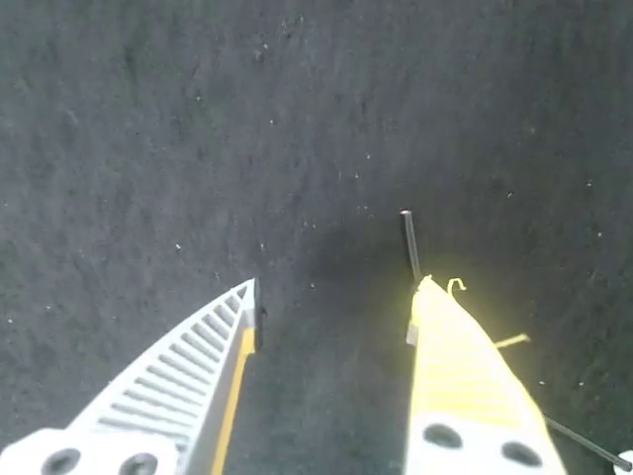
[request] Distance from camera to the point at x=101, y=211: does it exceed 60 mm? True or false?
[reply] True.
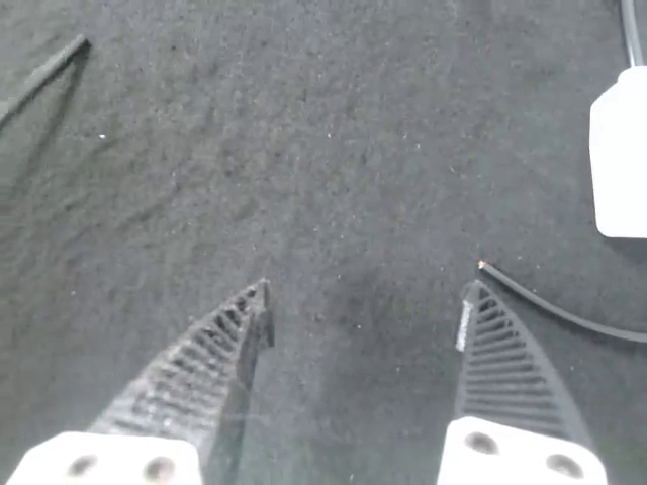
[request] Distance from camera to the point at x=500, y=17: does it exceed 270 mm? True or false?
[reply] False.
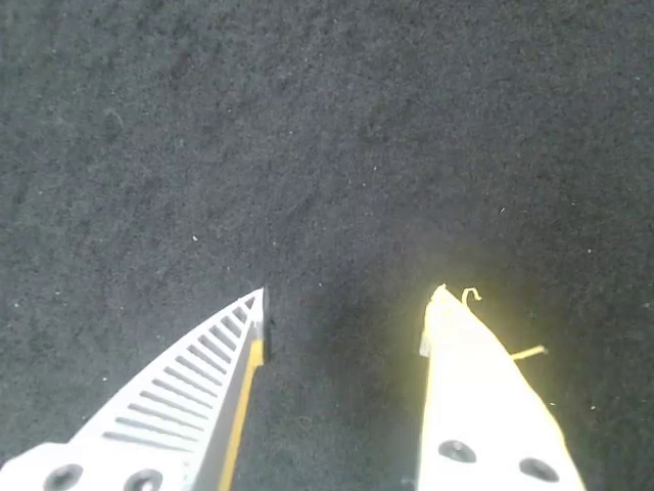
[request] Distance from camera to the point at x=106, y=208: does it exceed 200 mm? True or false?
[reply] False.
